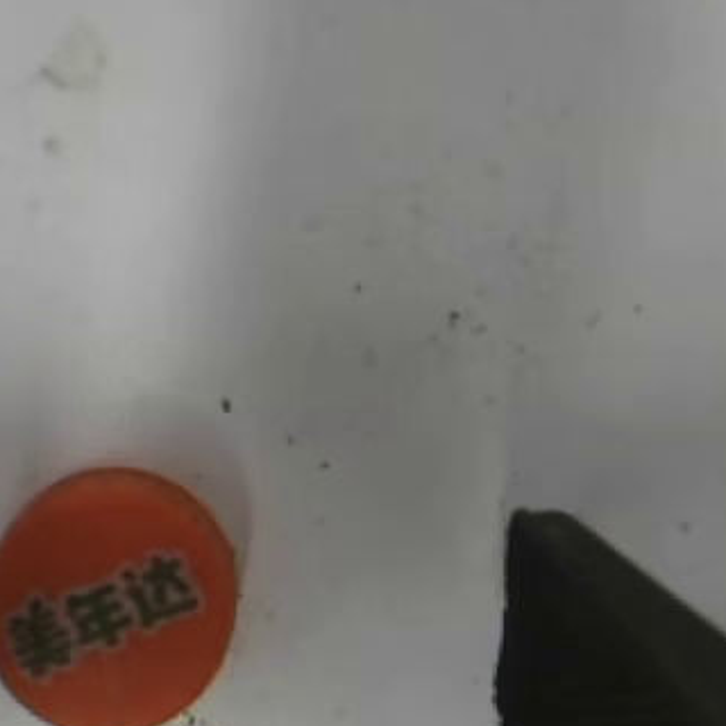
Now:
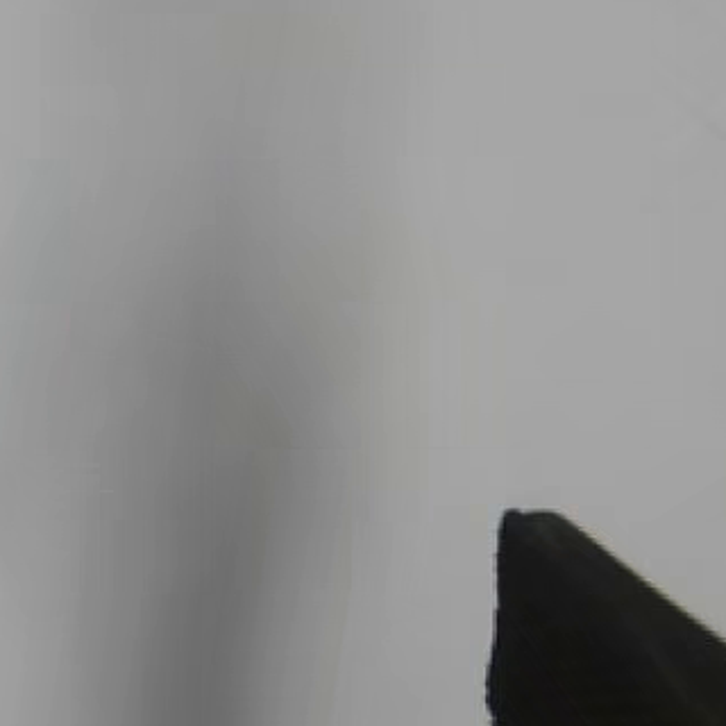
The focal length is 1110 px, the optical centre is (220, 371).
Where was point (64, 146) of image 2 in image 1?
out of view
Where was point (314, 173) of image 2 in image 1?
out of view
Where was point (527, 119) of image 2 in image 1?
out of view
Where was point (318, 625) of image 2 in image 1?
out of view
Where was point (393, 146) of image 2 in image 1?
out of view
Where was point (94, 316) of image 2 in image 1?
out of view
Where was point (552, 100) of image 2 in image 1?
out of view
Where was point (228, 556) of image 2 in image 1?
out of view
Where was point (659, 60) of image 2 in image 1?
out of view
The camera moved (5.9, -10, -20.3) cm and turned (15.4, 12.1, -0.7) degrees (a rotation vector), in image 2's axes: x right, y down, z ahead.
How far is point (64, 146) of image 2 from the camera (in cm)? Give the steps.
Match in image 1: out of view, so can't triangulate
Depth by eye ~ 38.3 cm
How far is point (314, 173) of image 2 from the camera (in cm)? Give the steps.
Match in image 1: out of view, so can't triangulate
Depth by eye ~ 39.7 cm
